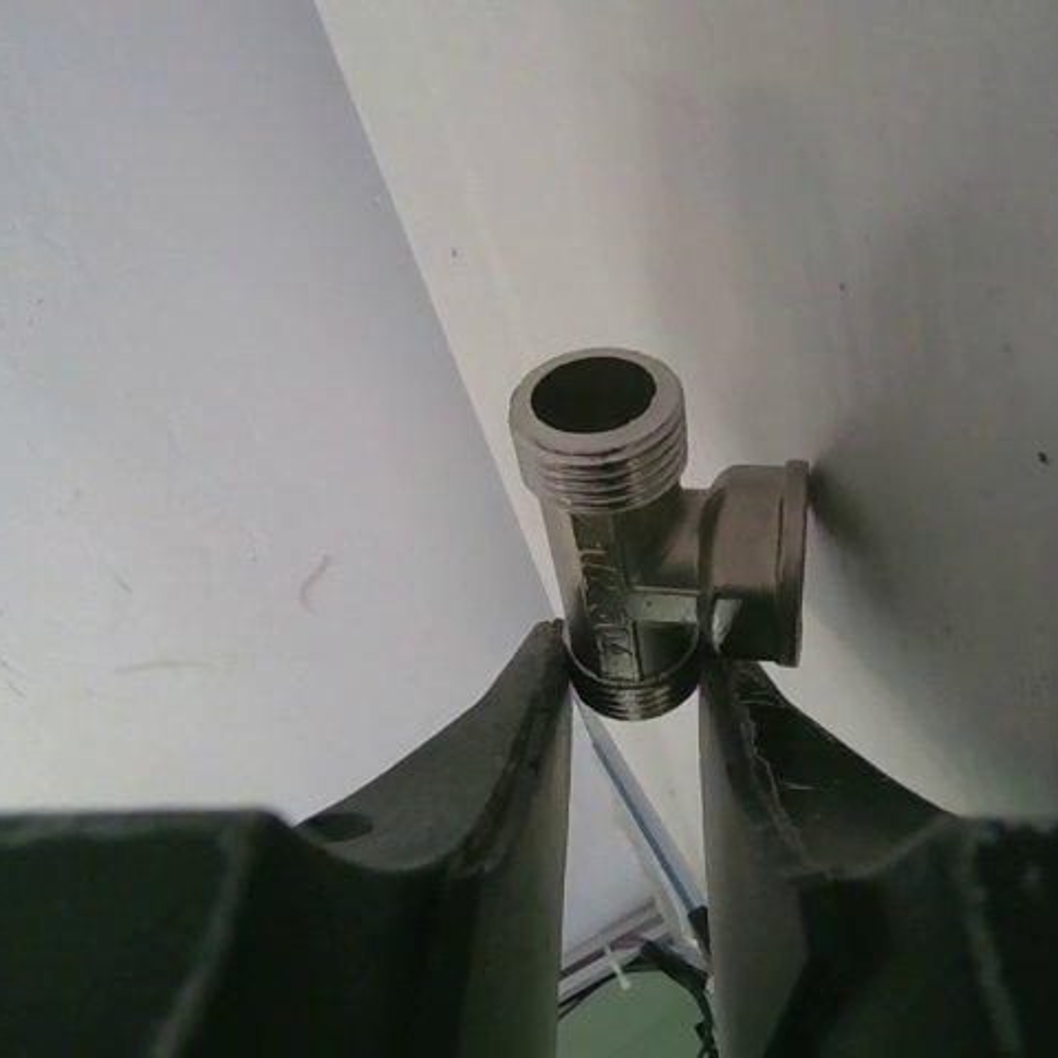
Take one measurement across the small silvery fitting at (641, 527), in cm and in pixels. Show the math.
Physical size ≈ 3.3 cm
Endpoints: (552, 550), (806, 486)
Size in the image = √((806 − 552)² + (550 − 486)²) = 262 px
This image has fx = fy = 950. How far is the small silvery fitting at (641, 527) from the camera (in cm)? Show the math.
Depth = focal length × physical size / size in the image = 950 × 3.3 / 262 = 12.0 cm
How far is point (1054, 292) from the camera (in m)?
0.072
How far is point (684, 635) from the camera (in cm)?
12.6
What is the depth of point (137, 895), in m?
0.033
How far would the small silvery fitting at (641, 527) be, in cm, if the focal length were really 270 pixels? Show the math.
Depth = focal length × physical size / size in the image = 270 × 3.3 / 262 = 3.4 cm
